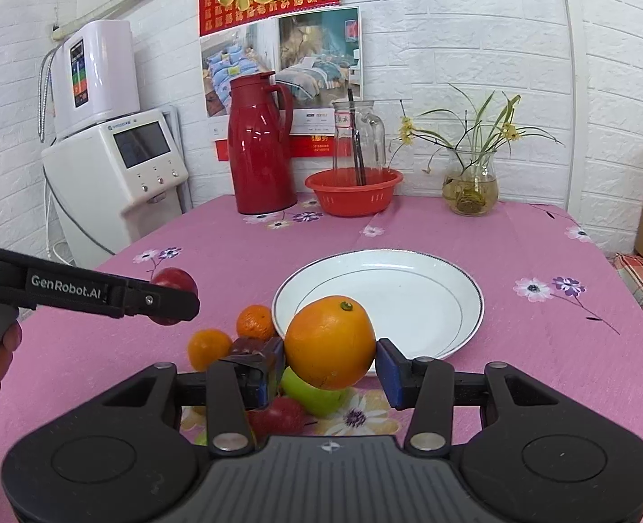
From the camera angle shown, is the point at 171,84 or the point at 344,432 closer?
the point at 344,432

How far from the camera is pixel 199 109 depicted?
767 millimetres

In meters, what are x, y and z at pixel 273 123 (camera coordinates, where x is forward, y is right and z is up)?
(0.640, -0.098, 0.280)

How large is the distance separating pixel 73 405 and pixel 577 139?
88.8 cm

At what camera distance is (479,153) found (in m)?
0.506

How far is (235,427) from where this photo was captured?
61mm

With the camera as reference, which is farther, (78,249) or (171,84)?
(78,249)

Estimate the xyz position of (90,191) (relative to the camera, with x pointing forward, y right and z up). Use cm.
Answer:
(71.0, -60.0, 18.0)

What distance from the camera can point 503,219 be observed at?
0.532 metres

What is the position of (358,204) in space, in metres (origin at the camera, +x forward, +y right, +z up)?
(0.579, 0.064, 0.100)

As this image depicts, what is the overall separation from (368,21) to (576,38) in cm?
43.0

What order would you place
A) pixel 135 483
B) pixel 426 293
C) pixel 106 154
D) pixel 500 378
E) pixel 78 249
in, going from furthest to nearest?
pixel 78 249 > pixel 106 154 > pixel 426 293 > pixel 500 378 > pixel 135 483

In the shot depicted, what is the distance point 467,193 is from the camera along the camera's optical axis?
544 millimetres

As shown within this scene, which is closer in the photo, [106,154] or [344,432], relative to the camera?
[344,432]

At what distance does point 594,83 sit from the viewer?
1.409ft

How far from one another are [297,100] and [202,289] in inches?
18.20

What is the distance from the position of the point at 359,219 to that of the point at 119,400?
0.548m

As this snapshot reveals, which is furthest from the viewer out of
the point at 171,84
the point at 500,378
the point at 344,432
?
the point at 171,84

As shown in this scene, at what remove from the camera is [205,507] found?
0.039 meters

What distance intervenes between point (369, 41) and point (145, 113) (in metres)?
0.577

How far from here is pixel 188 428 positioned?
0.752ft

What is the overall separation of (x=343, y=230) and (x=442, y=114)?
31.9cm

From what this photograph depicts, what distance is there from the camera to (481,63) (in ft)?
1.691
